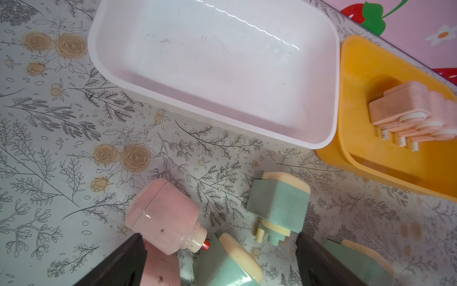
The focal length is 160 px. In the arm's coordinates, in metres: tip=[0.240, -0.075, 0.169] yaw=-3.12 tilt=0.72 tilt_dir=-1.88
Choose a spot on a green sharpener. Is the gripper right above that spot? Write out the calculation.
Green sharpener: pixel (230, 262)
Going straight down, the gripper lands at: (194, 205)
Offset right in the image ~ 0.032 m
Offset up in the image ~ -0.047 m
Image right, in the arm's axes = (cos(yaw), sin(yaw)) = (cos(-3.12), sin(-3.12)) = (-1.000, -0.022)
Image up, in the arm's axes = (-sin(yaw), cos(yaw)) = (0.022, -1.000)
Move = offset right * image right + offset up * image up = 0.032 * (-1.000, -0.022) + (-0.047) * (0.022, -1.000) = (-0.033, 0.046) m
Goal = tip + move = (0.240, -0.075) + (-0.033, 0.046) = (0.207, -0.029) m
Length of the move = sqrt((-0.033)**2 + 0.046**2) = 0.057 m
Lined up (within 0.02 m)? 0.057 >= 0.02, so no
